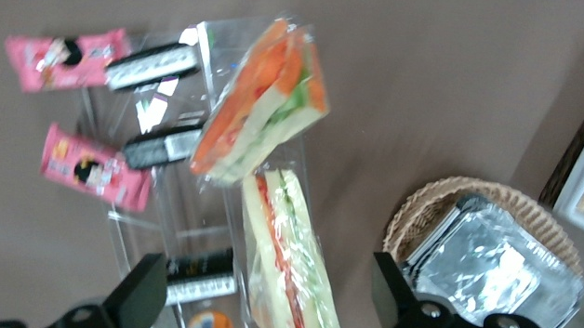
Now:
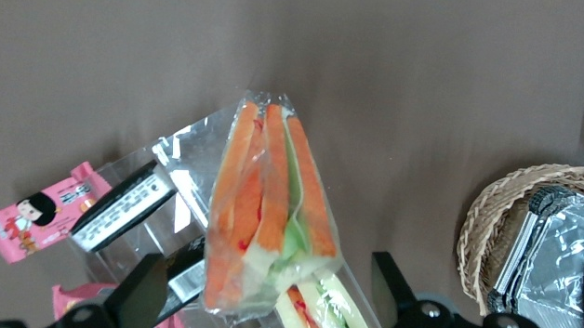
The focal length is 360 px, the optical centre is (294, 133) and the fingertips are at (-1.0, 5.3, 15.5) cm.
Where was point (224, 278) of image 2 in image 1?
[227, 124]
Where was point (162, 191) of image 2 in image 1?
[188, 63]
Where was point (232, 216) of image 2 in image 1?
[261, 66]
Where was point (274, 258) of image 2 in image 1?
[281, 104]
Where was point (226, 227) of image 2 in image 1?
[253, 73]
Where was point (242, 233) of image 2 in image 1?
[262, 81]
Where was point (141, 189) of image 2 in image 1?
[173, 55]
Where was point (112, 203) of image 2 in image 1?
[146, 58]
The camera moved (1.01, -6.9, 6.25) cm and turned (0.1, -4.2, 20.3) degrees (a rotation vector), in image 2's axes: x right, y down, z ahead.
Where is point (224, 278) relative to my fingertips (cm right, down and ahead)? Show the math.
Match in image 1: (227, 124)
Lens distortion: small
Corrected for the turn = (227, 124) rotated by (-0.1, 4.2, -20.3) degrees = (255, 144)
Shift in y = 144 − 278 = -134 px
Pixels from centre = 144 − 133 = 11 px
Depth = (focal length × move down − pixels from centre × move ahead) ÷ shift = (360 × (-6.9) − 11 × 6.25) ÷ (-134) = (-2484 − 68.75) ÷ (-134) = -2552.75 ÷ (-134) = 19.1 cm
Right of the camera = (x − centre x) × depth ÷ focal length = (224 − 294) × 19.1 ÷ 360 = -3.7 cm
Down from the camera = (y − centre y) × depth ÷ focal length = (278 − 133) × 19.1 ÷ 360 = 7.7 cm
Offset = (right, down, depth) − fingertips = (-3.7, 7.7, 19.1) − (-1.0, 5.3, 15.5) = (-2.7, 2.4, 3.6) cm
Is that point where the fingertips would close? no
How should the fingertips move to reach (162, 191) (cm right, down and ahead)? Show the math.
Match in image 1: (188, 63)
Lens distortion: small
Corrected for the turn = (188, 63) rotated by (-0.1, 4.2, -20.3) degrees = (199, 101)
Shift in y = 101 − 191 = -90 px
Pixels from centre = 101 − 133 = -32 px
Depth = (focal length × move down − pixels from centre × move ahead) ÷ shift = (360 × (-6.9) − (-32) × 6.25) ÷ (-90) = (-2484 − (-200)) ÷ (-90) = -2284 ÷ (-90) = 25.4 cm
Right of the camera = (x − centre x) × depth ÷ focal length = (162 − 294) × 25.4 ÷ 360 = -9.3 cm
Down from the camera = (y − centre y) × depth ÷ focal length = (191 − 133) × 25.4 ÷ 360 = 4.1 cm
Offset = (right, down, depth) − fingertips = (-9.3, 4.1, 25.4) − (-1.0, 5.3, 15.5) = (-8.3, -1.2, 9.9) cm
Is that point where the fingertips would close? no
